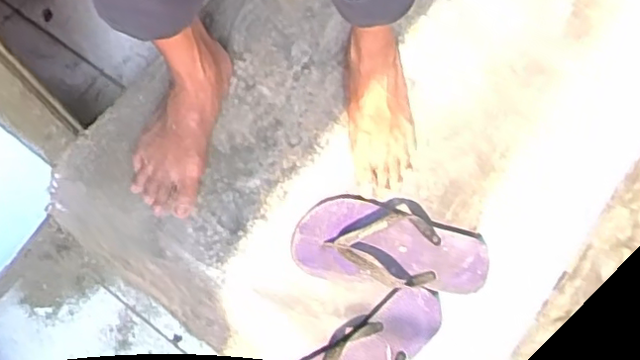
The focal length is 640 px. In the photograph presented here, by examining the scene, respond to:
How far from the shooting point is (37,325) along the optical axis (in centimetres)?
84.9

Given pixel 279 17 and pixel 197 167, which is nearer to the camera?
pixel 197 167

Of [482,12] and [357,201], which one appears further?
[482,12]

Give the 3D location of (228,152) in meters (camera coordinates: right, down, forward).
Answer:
(-0.123, -0.036, 0.854)

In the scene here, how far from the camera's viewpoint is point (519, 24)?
40.77 inches

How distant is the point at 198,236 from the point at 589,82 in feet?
2.678

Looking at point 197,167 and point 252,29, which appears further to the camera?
point 252,29

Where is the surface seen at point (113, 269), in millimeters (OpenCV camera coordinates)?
(-283, 123, 874)

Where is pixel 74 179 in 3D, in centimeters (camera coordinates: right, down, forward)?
(-32.6, -0.1, 84.9)

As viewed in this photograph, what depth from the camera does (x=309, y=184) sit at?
0.845 metres

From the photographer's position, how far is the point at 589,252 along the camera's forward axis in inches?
35.30

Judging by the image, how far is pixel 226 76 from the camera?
0.882 m

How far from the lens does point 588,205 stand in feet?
3.215

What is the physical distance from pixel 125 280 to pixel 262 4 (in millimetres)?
437

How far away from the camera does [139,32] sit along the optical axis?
26.44 inches

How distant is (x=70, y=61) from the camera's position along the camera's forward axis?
1011 mm

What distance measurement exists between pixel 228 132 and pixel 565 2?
0.612 meters

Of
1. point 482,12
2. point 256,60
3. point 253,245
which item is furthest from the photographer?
point 482,12

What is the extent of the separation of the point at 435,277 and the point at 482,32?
39.2 cm

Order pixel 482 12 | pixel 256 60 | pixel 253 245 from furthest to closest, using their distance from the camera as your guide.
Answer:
pixel 482 12 > pixel 256 60 > pixel 253 245

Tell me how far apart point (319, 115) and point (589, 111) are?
56.6 cm

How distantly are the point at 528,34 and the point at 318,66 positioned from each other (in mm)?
369

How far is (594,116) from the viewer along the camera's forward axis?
1.140 m
